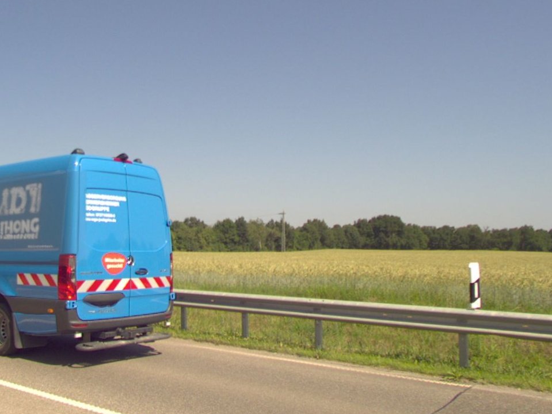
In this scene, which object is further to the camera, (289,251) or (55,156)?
(289,251)

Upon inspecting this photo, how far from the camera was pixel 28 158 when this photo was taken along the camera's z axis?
7000 mm

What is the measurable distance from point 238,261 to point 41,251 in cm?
327

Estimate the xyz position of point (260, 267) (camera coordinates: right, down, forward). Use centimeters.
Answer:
(-26, 92, 914)

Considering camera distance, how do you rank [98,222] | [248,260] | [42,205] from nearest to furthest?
[98,222]
[42,205]
[248,260]

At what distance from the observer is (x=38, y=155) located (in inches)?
271

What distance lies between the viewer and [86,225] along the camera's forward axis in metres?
6.20

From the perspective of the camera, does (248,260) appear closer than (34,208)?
No

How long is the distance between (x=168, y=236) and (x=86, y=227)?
3.42 ft

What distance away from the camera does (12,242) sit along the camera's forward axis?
6.87m

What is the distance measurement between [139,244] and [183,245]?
2.53 feet

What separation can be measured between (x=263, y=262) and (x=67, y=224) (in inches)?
140

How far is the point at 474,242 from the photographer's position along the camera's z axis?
7.60 meters

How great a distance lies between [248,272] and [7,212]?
12.7 ft

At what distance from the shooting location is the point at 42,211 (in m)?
6.66

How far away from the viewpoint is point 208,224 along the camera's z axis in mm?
7388

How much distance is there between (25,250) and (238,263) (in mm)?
3433

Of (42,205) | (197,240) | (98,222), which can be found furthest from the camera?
(197,240)

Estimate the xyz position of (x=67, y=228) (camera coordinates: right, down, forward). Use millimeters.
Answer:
(-2417, 246, 6376)

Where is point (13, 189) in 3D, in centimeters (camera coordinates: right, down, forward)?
(-340, -23, 704)

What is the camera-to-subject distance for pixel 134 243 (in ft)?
20.8

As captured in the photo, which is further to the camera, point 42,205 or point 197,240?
point 197,240

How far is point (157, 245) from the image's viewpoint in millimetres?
6660
